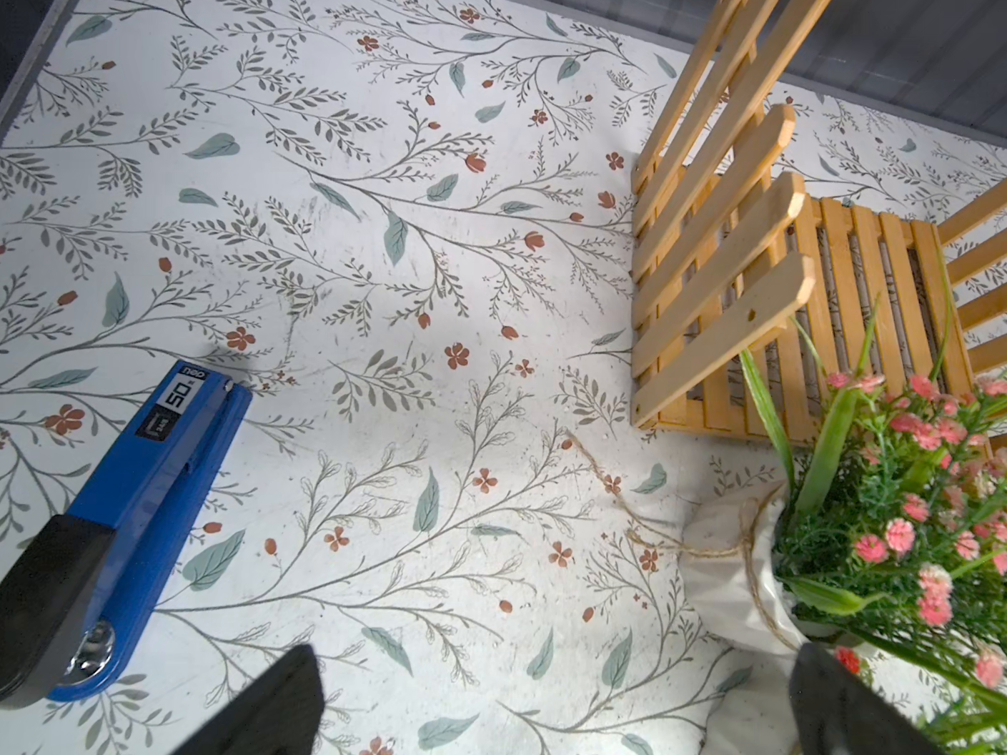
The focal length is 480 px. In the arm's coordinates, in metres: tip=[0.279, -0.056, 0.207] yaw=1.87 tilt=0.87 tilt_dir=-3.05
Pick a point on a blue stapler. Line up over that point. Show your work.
Blue stapler: pixel (51, 638)
Going straight down, the gripper lands at: (474, 622)
Offset right in the picture: about -0.166 m
Offset up in the picture: about 0.000 m
Picture right, in the arm's axes = (cos(yaw), sin(yaw)) = (cos(1.87), sin(1.87)) = (-0.295, 0.956)
Picture up, in the arm's axes = (-sin(yaw), cos(yaw)) = (-0.956, -0.295)
Move = offset right * picture right + offset up * picture up = -0.166 * (-0.295, 0.956) + 0.000 * (-0.956, -0.295) = (0.049, -0.159) m
Goal = tip + move = (0.279, -0.056) + (0.049, -0.159) = (0.328, -0.215) m
Length of the move = sqrt(0.049^2 + (-0.159)^2) = 0.166 m
Lined up before moving (within 0.02 m)? 0.166 >= 0.02, so no
